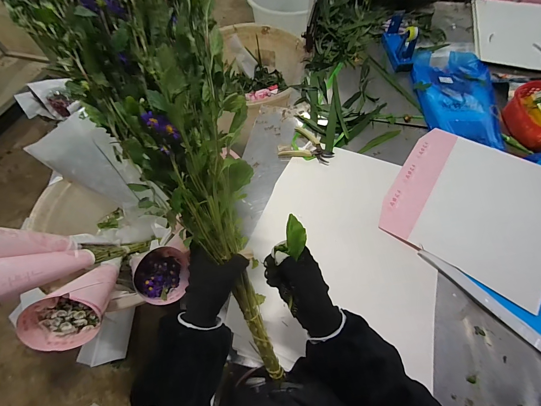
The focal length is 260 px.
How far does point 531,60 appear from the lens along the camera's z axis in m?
1.09

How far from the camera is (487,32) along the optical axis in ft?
3.74

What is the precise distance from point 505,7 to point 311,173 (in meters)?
1.26

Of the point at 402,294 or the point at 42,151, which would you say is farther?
the point at 42,151

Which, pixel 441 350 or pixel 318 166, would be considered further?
pixel 318 166

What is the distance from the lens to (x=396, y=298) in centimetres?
64.7

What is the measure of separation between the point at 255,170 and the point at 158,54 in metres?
0.55

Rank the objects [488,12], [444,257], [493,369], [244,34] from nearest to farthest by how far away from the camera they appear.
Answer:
1. [493,369]
2. [444,257]
3. [488,12]
4. [244,34]

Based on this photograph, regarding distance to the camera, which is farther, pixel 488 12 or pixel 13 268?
pixel 488 12

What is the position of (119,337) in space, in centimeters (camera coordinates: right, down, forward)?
(-75.8, 67.2, 132.1)

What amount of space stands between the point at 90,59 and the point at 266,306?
549 millimetres

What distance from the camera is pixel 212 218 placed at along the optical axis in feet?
1.17

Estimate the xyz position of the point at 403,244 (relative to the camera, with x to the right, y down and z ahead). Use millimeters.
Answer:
(344, 108, 683)

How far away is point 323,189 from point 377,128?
1.075ft

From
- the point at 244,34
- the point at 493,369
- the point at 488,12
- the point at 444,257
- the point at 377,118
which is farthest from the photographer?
the point at 244,34

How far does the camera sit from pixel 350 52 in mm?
1099

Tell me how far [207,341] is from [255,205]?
0.45 meters

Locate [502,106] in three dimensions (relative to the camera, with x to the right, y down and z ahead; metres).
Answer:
(0.829, -0.346, 0.940)

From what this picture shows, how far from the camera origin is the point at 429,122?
91.9 centimetres

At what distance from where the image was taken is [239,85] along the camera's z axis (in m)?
1.81

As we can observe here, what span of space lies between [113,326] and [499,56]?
217.5 centimetres

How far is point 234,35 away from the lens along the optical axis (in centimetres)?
170.7

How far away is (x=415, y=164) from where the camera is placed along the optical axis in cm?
80.8
